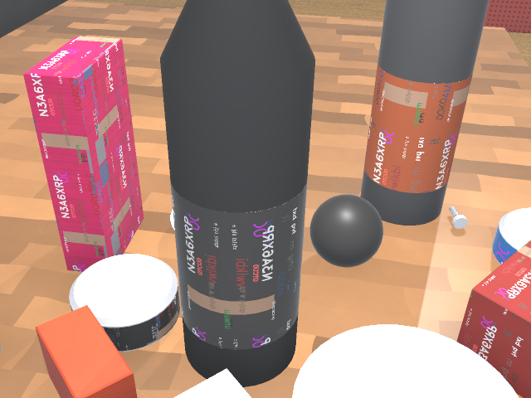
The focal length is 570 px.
the can at (129, 298) depth (from camera) = 440mm.
the bolt at (458, 219) to the surface at (221, 354) dist = 302mm.
closer to viewer the box at (87, 148) vs the bolt at (458, 219) = The box.
less depth (the ball at (346, 230) vs the surface at (192, 115)) = The surface at (192, 115).
